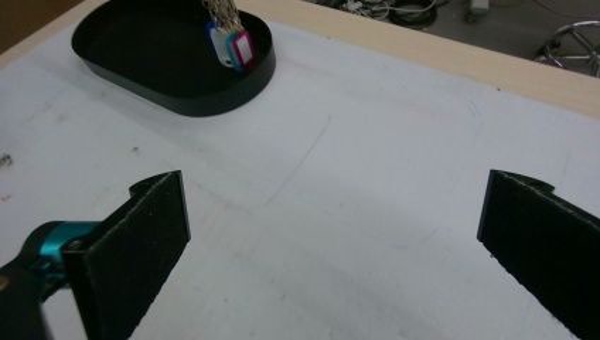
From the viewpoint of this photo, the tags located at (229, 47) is 326 mm away.
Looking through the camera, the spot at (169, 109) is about 352 mm away.
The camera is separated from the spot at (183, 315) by 235 mm.
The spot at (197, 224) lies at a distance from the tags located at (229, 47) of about 187 mm.
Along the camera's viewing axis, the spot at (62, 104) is 383 mm out.
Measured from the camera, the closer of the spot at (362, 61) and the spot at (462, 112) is the spot at (462, 112).
